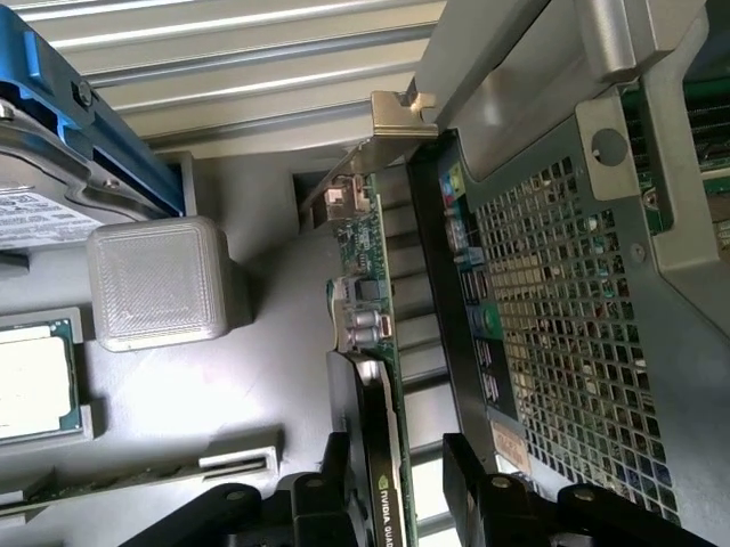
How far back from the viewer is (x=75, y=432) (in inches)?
8.75

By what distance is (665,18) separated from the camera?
0.099 metres

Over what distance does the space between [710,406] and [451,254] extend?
15.3cm

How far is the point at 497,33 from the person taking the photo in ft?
0.438

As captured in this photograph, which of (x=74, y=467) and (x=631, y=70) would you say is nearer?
(x=631, y=70)

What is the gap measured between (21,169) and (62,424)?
0.151m

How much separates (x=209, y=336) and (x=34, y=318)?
0.576 ft

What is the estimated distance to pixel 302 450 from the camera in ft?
0.786

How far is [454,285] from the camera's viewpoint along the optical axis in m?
0.245

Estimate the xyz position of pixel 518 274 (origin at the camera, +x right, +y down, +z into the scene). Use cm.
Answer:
(6.2, -0.2, 18.2)

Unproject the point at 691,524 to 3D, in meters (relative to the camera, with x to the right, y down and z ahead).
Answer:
(0.083, 0.063, 0.113)

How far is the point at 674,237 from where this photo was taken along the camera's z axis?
0.356ft

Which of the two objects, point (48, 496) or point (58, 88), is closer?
point (58, 88)

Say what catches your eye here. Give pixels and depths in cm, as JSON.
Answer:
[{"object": "edge-on gpu", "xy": [371, 268], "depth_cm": 18.0}, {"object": "computer case", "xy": [570, 239], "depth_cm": 14.1}]

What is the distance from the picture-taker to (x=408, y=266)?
0.842 ft

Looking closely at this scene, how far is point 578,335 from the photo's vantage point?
14.8 cm

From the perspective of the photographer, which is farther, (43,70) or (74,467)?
(74,467)

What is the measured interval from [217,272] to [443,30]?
0.421 ft
